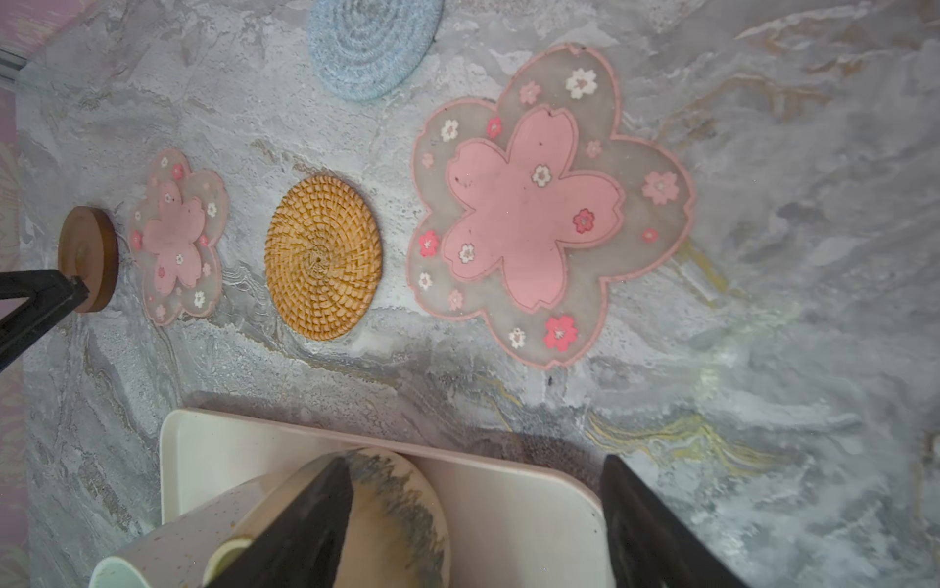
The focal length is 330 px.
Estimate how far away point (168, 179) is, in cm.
30.9
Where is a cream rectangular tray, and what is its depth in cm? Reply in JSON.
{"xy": [524, 515], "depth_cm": 17.8}
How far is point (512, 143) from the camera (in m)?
0.181
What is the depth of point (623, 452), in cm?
16.2
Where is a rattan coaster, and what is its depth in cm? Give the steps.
Pixel: (324, 246)
Edges: (323, 176), (323, 339)
Size in the image = 339 − 176 = 163 px
True size ≈ 10.7 cm
Depth = focal length × true size ÷ size in the image = 330 × 10.7 ÷ 163 = 21.7 cm
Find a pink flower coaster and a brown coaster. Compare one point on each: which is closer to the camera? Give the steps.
Pink flower coaster: at (559, 203), depth ≈ 17.2 cm
Brown coaster: at (86, 239), depth ≈ 36.1 cm
Depths: 17.2 < 36.1
Closer: pink flower coaster
